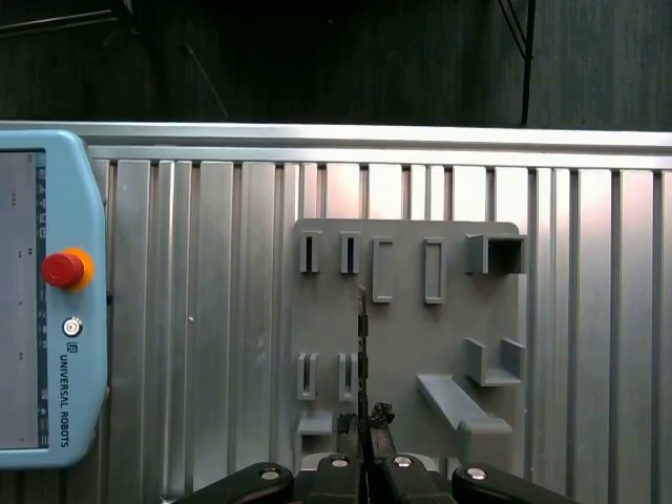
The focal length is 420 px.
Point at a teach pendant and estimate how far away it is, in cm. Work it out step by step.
Location: (47, 316)
Edges: (54, 130), (54, 467)
Apparent size = 467 - 130 = 337 px
Real size ≈ 29.1 cm
Distance = focal length × real size / apparent size = 420 × 29.1 / 337 = 36.3 cm
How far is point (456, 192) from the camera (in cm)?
39.0
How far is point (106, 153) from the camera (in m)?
0.392
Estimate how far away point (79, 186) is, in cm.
35.7
